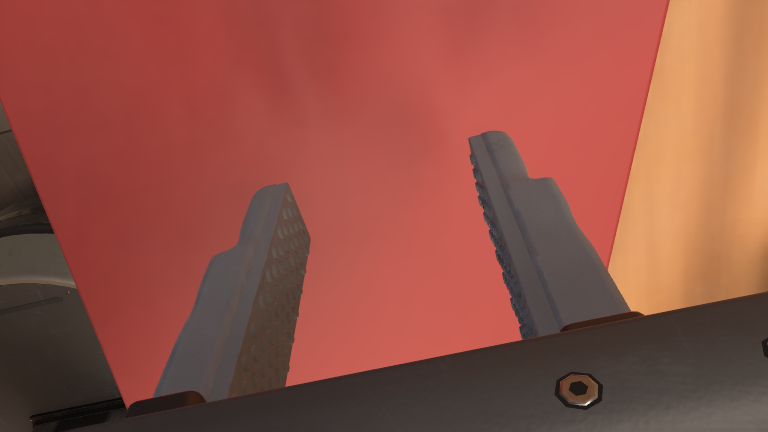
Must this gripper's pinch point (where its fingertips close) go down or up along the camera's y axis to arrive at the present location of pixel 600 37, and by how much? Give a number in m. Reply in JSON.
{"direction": "up", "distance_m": 0.050}

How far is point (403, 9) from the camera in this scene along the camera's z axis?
0.172 metres

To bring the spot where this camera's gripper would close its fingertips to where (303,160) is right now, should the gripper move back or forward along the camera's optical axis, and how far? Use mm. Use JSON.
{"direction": "forward", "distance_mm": 46}

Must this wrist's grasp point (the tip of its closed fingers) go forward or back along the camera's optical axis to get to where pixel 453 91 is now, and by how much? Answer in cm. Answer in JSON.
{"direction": "forward", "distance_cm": 3.4}

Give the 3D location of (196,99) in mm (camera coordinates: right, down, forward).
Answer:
(-63, -39, 187)

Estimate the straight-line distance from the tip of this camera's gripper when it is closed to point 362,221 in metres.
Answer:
0.062

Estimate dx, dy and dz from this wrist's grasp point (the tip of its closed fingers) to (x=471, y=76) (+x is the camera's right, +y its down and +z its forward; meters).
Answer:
(0.029, -0.039, 0.031)

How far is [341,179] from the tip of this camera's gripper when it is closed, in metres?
0.053

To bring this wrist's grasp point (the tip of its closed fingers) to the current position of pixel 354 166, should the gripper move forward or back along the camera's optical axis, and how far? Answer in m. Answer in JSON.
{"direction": "forward", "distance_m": 0.048}

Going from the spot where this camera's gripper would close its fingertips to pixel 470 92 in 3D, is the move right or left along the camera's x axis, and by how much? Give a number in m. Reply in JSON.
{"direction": "right", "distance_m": 0.029}

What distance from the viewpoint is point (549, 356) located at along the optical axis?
0.062m

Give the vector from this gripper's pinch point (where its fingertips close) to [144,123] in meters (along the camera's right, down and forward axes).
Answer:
(-0.083, -0.025, 0.038)

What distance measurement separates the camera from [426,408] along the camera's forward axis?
0.060m

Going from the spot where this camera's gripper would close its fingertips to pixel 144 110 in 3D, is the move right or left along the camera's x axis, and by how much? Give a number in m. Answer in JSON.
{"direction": "left", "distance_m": 0.082}

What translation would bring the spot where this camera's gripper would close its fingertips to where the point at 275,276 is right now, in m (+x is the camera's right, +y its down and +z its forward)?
(-0.024, 0.020, -0.030)

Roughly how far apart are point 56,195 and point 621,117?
20.6 cm

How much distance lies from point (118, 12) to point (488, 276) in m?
0.163

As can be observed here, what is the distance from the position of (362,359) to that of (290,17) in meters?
0.151

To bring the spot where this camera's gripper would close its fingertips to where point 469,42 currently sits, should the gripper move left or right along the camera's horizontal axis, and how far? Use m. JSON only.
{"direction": "right", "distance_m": 0.027}

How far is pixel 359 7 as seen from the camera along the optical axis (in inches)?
6.75
